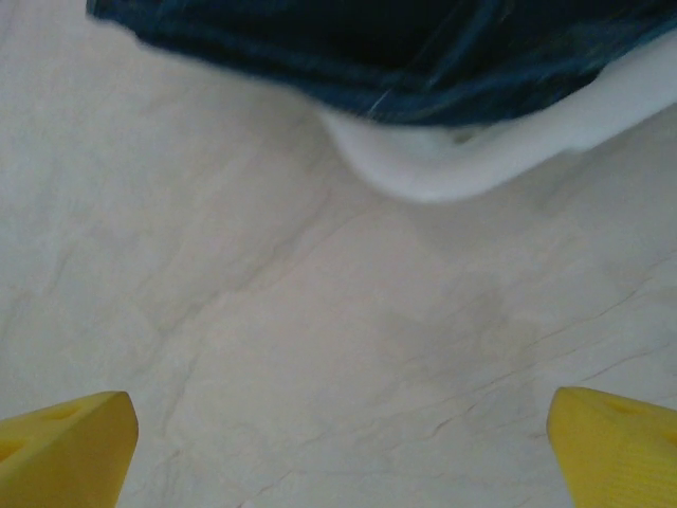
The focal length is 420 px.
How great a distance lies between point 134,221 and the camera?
0.30 metres

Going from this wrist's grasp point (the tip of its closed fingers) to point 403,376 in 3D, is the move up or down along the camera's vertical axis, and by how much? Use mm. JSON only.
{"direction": "down", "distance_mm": 34}

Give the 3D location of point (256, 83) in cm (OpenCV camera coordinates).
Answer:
(-5.3, -11.8, 28.4)

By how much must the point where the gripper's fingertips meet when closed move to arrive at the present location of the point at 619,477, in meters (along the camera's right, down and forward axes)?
(0.048, 0.003, -0.022)

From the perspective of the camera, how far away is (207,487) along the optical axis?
268 mm

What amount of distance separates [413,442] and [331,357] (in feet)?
0.22

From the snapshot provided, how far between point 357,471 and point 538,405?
0.11 meters

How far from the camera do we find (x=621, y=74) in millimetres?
127

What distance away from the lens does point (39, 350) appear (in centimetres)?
32.2

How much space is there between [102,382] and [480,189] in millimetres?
296

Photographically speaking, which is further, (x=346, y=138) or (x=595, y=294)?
(x=595, y=294)

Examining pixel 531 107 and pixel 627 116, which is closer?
pixel 627 116

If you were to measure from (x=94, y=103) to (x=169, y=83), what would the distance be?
0.07 metres

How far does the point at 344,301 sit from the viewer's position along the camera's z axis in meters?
0.25

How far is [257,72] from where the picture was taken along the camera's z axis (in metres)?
0.15

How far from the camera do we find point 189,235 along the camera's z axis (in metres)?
0.29

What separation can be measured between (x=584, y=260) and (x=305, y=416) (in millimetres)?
180

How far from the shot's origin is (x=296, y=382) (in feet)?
0.84

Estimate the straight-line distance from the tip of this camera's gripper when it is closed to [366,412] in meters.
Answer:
0.16

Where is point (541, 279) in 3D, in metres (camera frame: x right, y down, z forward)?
(0.110, 0.013, 0.220)

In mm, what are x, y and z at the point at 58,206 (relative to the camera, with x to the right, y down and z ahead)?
(-220, -39, 330)

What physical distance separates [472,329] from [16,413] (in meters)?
0.35

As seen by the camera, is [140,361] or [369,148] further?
[140,361]

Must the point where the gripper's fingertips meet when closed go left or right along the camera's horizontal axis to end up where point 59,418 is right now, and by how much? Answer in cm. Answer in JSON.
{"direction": "left", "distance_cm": 5.3}

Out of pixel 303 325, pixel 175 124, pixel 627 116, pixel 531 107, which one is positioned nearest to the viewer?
pixel 627 116

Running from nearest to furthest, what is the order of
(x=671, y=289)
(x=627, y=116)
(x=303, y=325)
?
(x=627, y=116)
(x=671, y=289)
(x=303, y=325)

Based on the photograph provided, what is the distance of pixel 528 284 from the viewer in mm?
221
